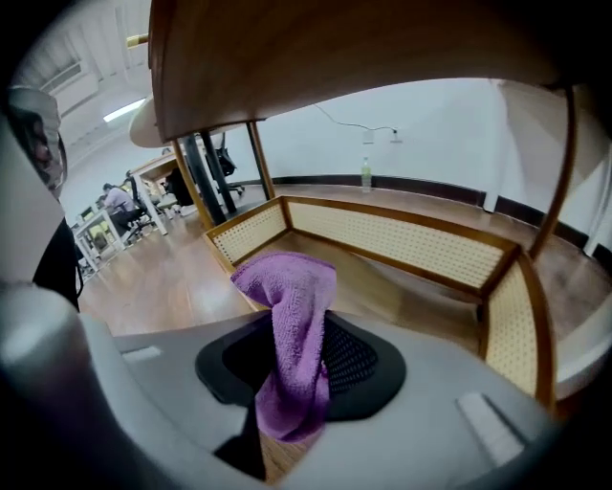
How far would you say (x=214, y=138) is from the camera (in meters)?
1.375

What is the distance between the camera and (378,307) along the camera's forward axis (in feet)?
0.858

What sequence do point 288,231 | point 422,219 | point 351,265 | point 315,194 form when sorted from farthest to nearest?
1. point 315,194
2. point 288,231
3. point 351,265
4. point 422,219

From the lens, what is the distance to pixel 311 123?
1.026m

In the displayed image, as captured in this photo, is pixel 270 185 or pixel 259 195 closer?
pixel 270 185

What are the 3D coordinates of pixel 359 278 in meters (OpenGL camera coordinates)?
(0.125, -0.083, -0.330)

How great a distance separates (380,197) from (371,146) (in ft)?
1.235

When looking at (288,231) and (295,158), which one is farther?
(295,158)

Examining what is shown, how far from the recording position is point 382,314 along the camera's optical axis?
24.8cm

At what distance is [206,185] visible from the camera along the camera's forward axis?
0.666 metres

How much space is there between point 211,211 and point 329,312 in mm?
892

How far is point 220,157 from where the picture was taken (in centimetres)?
149.8

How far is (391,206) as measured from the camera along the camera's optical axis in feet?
2.290

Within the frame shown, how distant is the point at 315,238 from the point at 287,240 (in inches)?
4.01

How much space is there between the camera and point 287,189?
144.5 cm

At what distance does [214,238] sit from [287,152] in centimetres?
141.2

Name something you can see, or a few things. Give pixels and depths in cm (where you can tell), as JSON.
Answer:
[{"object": "rattan-walled bottom tier", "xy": [403, 243], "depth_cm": 28.1}, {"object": "cloth", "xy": [286, 286], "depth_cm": 9.9}, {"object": "shelf board", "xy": [335, 48]}]

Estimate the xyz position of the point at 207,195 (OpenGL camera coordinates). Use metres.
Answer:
(-0.556, 0.265, -0.691)
